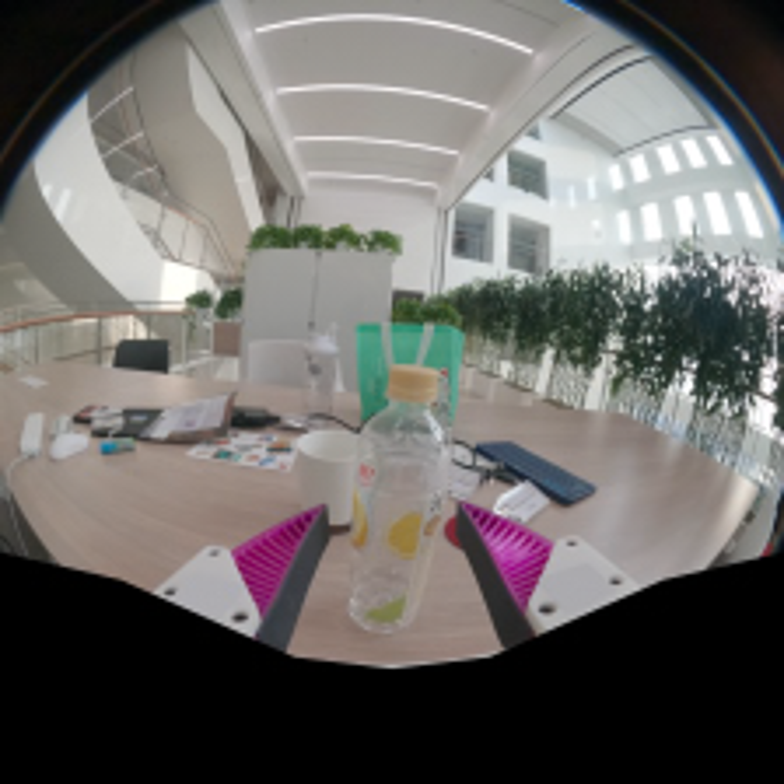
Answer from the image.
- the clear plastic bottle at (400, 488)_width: 2.1 inches
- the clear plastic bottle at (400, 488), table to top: 8.6 inches
